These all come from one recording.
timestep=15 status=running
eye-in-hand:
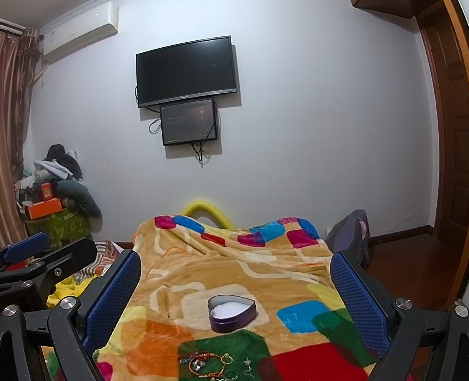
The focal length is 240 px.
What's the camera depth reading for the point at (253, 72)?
It's 1.51 metres away.

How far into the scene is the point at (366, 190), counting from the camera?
Around 1.63 metres.

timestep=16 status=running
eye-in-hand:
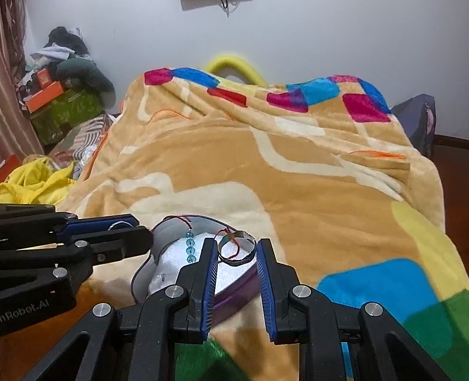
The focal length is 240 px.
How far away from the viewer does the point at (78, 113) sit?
It's about 1.32 metres away.

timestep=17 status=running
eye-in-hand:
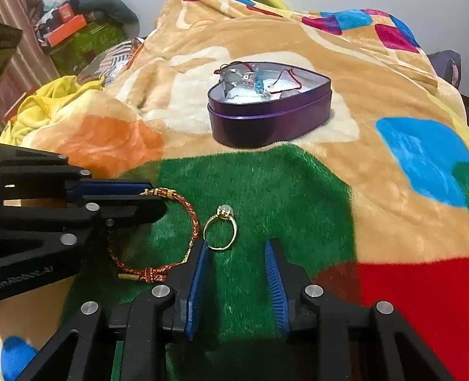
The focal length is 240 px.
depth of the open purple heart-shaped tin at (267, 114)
I'd say 0.15 metres.

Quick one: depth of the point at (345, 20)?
Close to 0.47 metres.

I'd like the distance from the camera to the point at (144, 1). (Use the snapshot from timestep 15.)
Approximately 1.41 metres.

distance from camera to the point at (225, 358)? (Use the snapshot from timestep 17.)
The point at (225, 358) sits about 0.08 metres away.

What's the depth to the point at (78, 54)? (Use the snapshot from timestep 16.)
About 1.21 metres.

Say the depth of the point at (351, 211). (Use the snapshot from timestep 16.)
Roughly 0.21 metres.

